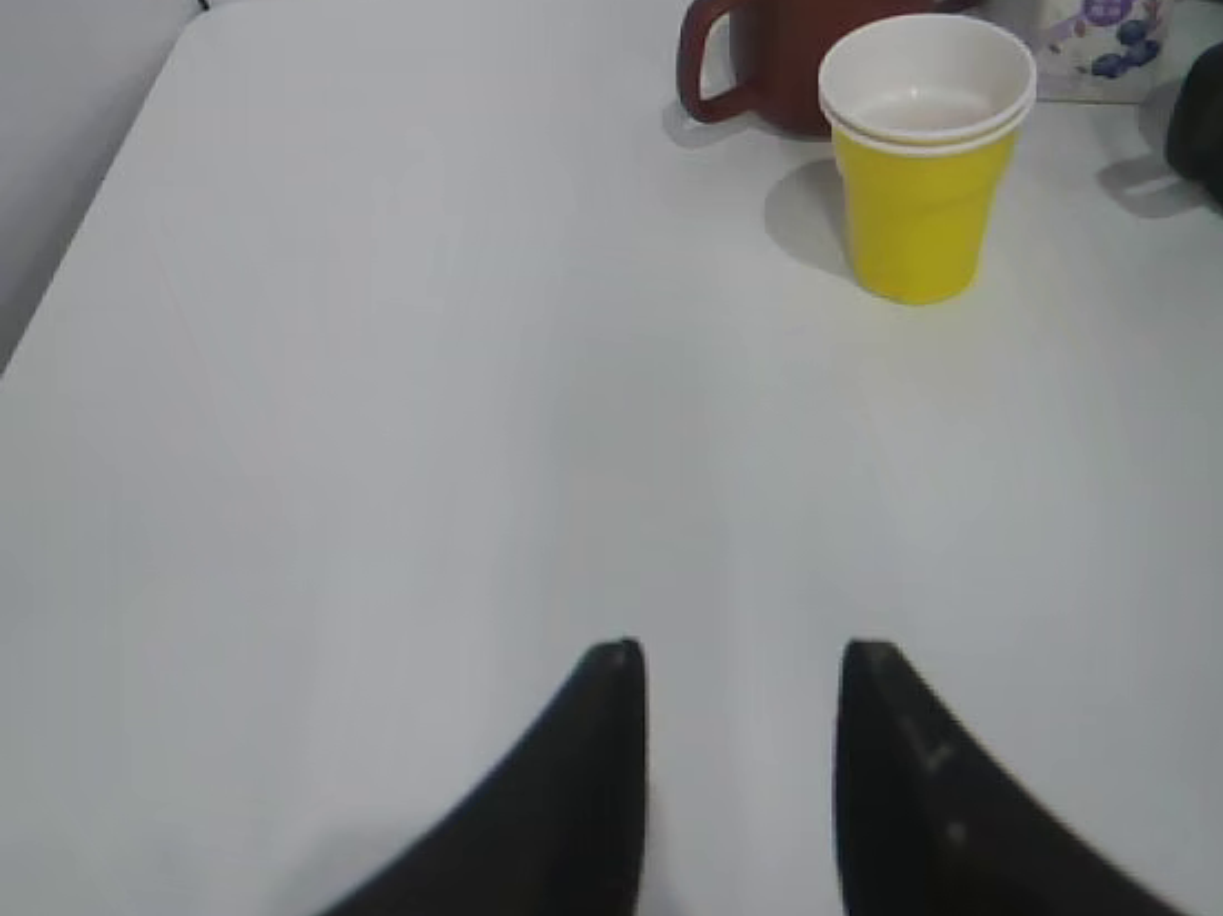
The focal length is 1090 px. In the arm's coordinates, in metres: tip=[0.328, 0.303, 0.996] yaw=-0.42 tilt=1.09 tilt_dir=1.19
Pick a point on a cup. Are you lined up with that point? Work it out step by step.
Cup: pixel (928, 154)
Spot straight below the gripper: below the picture
Offset right in the picture ≈ 0.059 m
Offset up in the picture ≈ 0.243 m
Picture right, in the arm's axes = (cos(yaw), sin(yaw)) = (cos(-0.42), sin(-0.42)) = (0.913, -0.408)
Picture up, in the arm's axes = (-sin(yaw), cos(yaw)) = (0.408, 0.913)
Move = offset right · picture right + offset up · picture up = 0.059 · (0.913, -0.408) + 0.243 · (0.408, 0.913) = (0.153, 0.198) m
Target = tip + move = (0.328, 0.303) + (0.153, 0.198) = (0.481, 0.501) m
Length of the move = √(0.153² + 0.198²) = 0.250 m
Lined up (within 0.02 m)? 0.250 ≥ 0.02, so no
